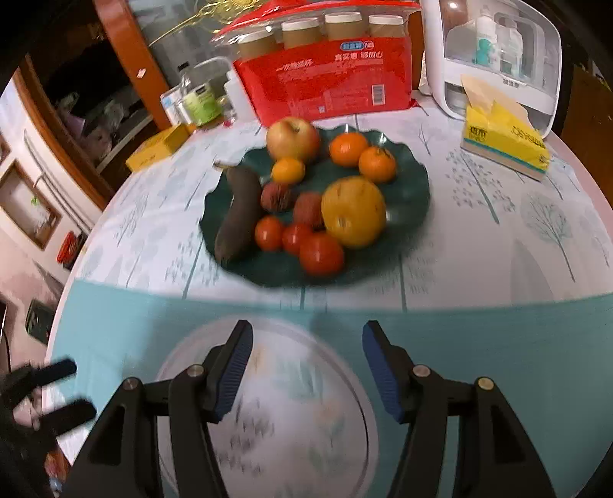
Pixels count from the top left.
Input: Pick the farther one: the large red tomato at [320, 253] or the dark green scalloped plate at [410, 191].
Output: The more distant is the dark green scalloped plate.
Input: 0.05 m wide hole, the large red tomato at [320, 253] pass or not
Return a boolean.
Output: true
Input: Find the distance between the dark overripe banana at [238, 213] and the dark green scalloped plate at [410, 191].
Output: They're about 0.165 m apart.
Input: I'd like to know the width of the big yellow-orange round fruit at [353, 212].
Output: 0.051 m, roughly.
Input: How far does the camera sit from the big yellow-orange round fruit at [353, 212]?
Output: Close to 0.164 m.
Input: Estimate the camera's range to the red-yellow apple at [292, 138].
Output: The camera is 0.233 m from the red-yellow apple at [292, 138].
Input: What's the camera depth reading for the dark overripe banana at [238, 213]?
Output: Roughly 0.211 m from the viewpoint.
